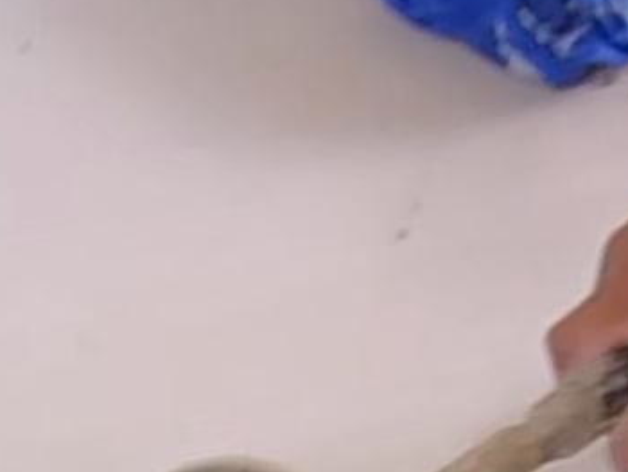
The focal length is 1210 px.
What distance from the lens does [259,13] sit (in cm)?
70.3

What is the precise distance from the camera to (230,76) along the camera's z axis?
703 millimetres

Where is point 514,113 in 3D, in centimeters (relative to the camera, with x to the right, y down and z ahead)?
(10.2, -6.2, 61.0)

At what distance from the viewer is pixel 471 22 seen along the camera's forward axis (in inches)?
24.28

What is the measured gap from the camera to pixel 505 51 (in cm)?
61.2

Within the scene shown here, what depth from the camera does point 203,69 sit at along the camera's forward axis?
711 mm

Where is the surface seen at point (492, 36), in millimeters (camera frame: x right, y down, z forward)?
(92, -102, 613)

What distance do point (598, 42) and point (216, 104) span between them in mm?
230

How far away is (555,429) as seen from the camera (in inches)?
14.31

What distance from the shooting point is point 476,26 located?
616 millimetres

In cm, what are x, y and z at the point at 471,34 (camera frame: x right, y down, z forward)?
(8.2, -10.5, 62.0)

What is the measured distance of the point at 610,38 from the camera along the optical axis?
602mm

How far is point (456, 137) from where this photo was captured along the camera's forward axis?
0.603 metres
